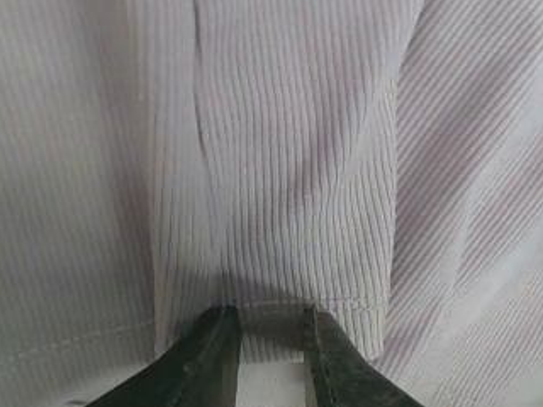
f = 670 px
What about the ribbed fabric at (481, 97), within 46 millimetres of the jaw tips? No
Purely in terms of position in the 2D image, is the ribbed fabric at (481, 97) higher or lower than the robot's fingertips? Higher
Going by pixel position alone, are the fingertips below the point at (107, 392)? No
